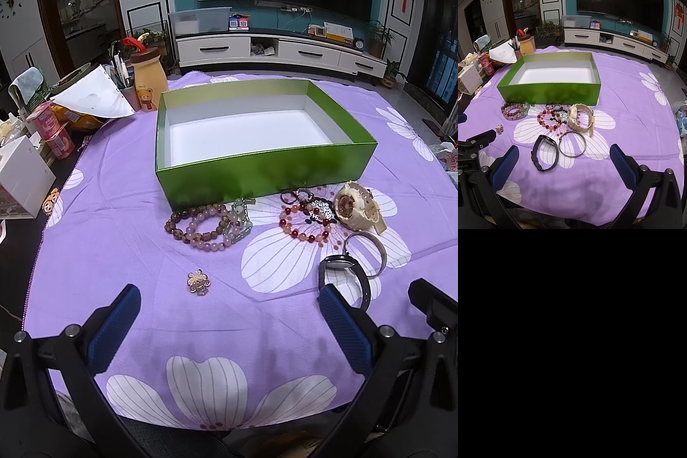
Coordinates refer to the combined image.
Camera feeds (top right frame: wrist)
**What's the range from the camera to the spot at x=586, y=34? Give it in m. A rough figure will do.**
About 1.41 m.

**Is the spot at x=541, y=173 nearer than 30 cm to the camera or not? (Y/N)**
Y.

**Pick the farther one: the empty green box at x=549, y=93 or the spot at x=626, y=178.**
The empty green box at x=549, y=93.

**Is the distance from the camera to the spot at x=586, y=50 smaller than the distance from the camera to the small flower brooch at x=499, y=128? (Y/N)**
N.

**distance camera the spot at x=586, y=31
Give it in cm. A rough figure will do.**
About 137 cm.

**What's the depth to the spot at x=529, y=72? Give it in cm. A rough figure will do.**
About 39 cm.

